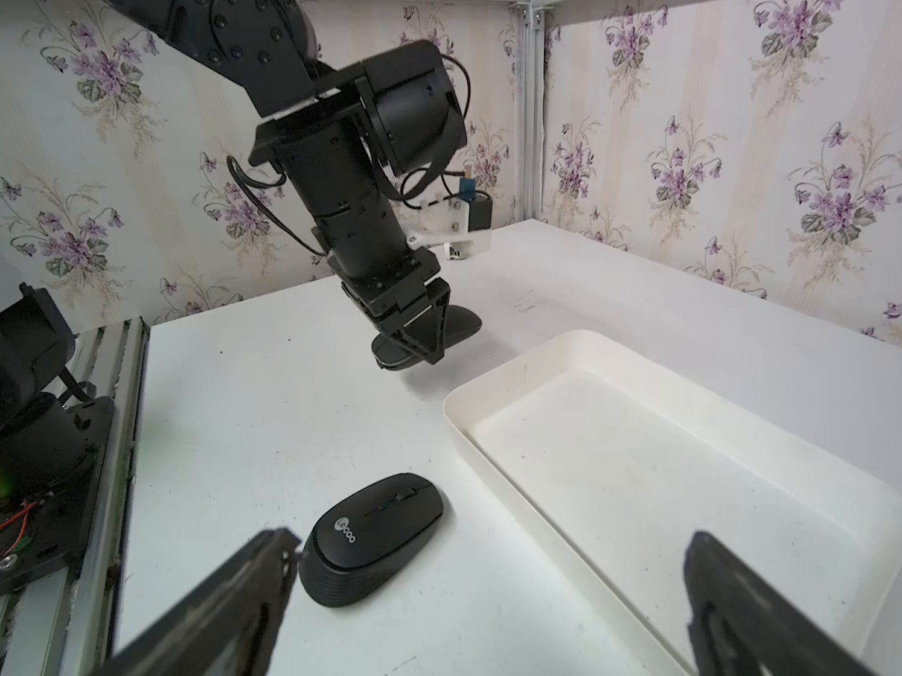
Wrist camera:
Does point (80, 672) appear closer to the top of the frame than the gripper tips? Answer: No.
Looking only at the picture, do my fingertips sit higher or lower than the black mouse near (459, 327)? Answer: Lower.
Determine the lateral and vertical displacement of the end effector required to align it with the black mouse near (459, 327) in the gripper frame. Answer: Left 0.7 in, down 3.8 in.
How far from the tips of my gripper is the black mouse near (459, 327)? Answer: 12.2 in.
